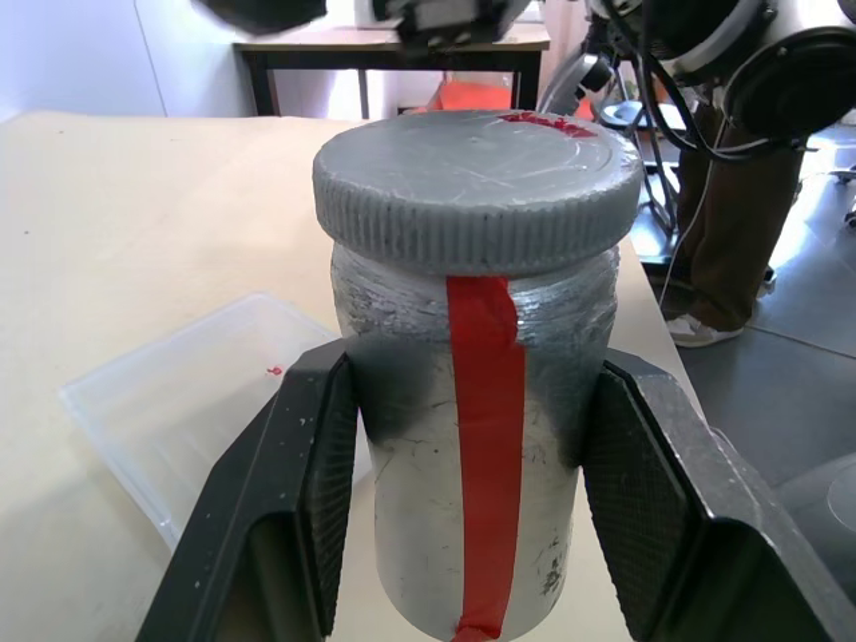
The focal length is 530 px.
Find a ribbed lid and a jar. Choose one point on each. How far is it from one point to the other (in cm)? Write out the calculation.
Ribbed lid: at (479, 186), depth ≈ 6.5 cm
Jar: at (479, 442), depth ≈ 7.5 cm
Offset across the image ≈ 3.4 cm
Depth offset = 7.5 − 6.5 = 1.0 cm
Straight-line distance = √(offset across the image² + depth offset²) = √(3.4² + 1.0²) = 3.5 cm
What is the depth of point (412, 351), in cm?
7.1
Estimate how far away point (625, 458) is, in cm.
7.4
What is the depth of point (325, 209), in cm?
7.2
